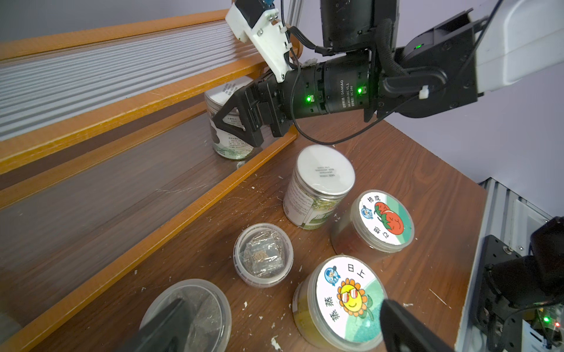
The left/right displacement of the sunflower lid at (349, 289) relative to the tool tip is 6.9 centimeters to the right.
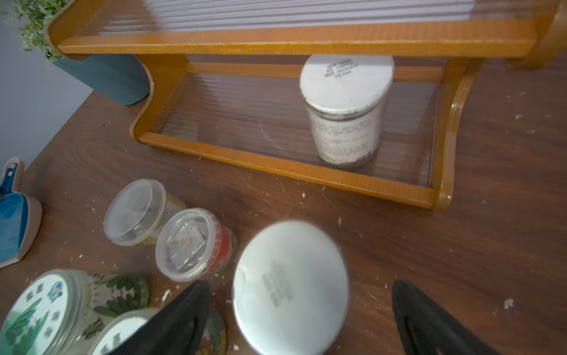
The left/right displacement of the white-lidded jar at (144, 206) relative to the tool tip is 18.9 centimeters to the left.
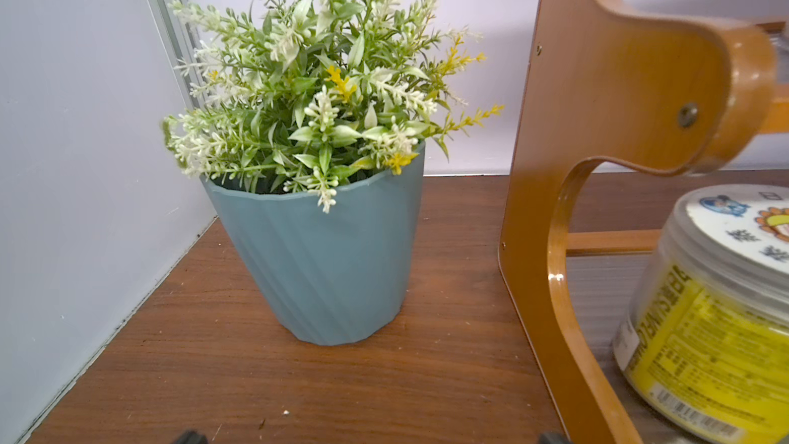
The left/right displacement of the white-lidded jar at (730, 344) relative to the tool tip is 14.9 centimeters to the right.
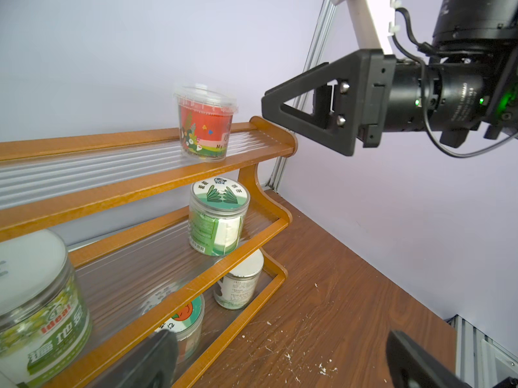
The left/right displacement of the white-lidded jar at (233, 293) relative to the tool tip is 8.1 centimeters to the left.
